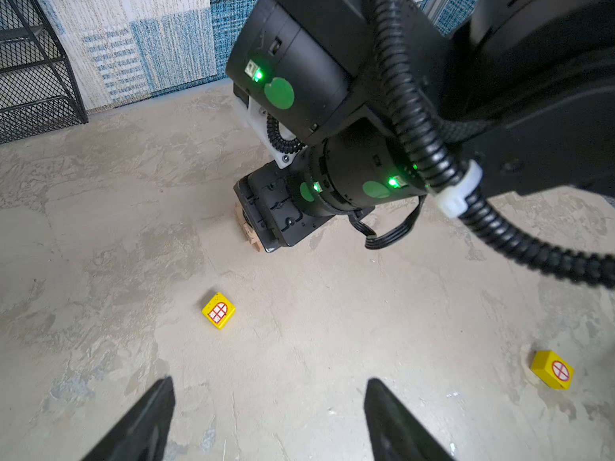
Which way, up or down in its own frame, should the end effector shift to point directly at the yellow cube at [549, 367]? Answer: down
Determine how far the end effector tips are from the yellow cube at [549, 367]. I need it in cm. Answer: 42.8
